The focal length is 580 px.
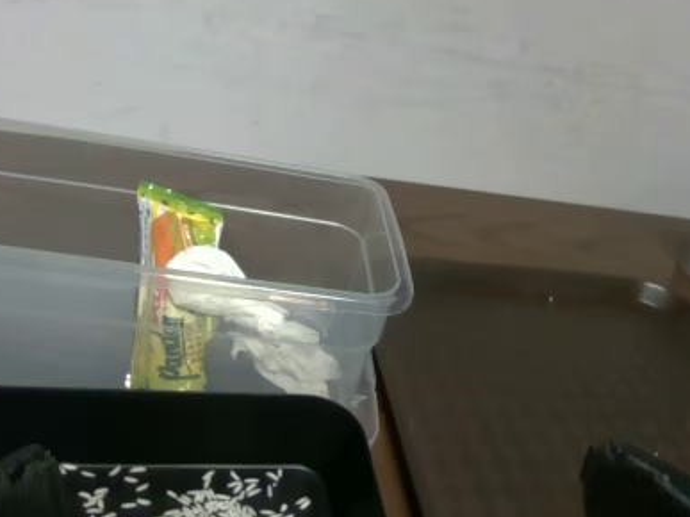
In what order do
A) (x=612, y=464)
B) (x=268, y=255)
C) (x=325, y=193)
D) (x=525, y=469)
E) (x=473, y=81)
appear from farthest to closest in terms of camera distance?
(x=473, y=81) → (x=268, y=255) → (x=325, y=193) → (x=525, y=469) → (x=612, y=464)

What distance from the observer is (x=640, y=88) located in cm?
61.6

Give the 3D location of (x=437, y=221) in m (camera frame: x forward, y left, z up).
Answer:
(0.565, -0.089, 0.035)

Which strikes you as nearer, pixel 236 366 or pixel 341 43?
pixel 236 366

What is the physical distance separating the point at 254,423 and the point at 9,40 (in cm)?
44.3

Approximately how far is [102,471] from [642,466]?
24.6cm

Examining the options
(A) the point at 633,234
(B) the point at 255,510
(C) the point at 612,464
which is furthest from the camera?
(A) the point at 633,234

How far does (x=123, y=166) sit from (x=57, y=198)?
4.9 cm

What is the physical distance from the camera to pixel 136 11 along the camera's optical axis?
20.06 inches

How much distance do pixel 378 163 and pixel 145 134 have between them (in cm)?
24.0

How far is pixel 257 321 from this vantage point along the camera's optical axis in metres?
0.260

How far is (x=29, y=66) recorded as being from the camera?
20.42 inches

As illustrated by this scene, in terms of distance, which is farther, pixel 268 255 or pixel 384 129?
pixel 384 129

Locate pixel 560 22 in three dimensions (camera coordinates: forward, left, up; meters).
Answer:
(0.569, -0.208, 0.228)

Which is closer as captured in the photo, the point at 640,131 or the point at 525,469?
the point at 525,469

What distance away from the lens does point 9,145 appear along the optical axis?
0.332m

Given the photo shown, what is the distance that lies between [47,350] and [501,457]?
24.5cm

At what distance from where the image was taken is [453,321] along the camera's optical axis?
0.424 metres

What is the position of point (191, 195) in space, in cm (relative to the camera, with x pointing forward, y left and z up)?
(35.5, 9.5, 3.9)

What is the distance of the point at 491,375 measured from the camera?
382 mm

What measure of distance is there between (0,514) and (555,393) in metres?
0.359

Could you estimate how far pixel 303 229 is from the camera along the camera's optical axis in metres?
0.370

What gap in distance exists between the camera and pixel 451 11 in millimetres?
549
